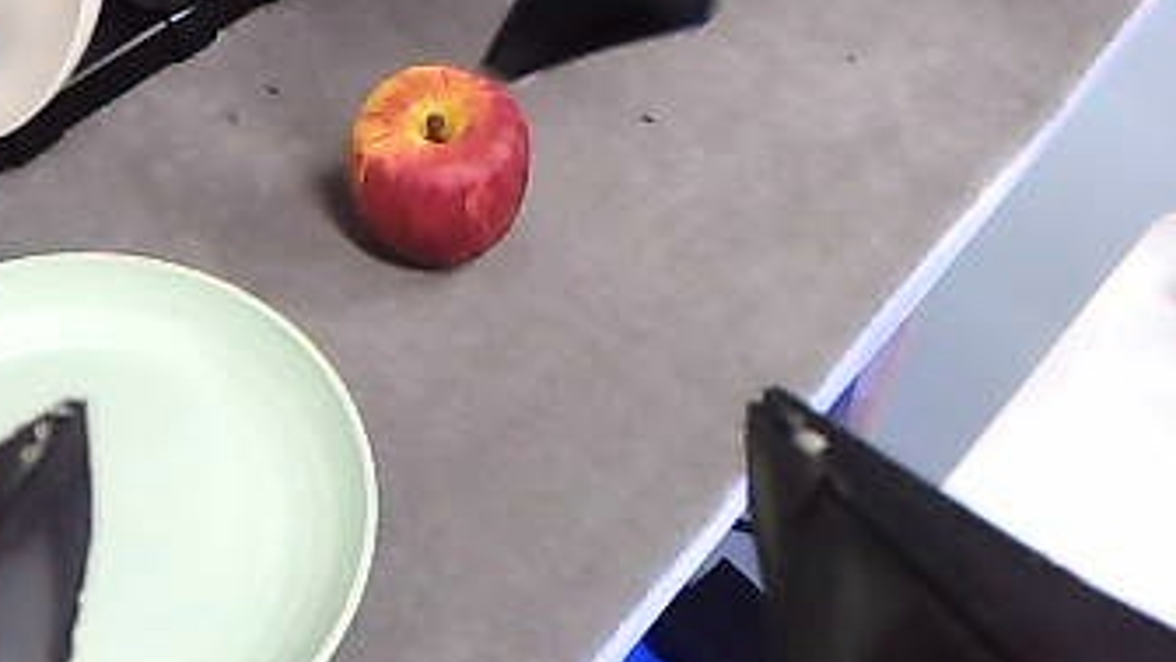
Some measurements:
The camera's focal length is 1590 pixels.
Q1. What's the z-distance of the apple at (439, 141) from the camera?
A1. 60.4 centimeters

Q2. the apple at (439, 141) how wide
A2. 6.7 centimeters

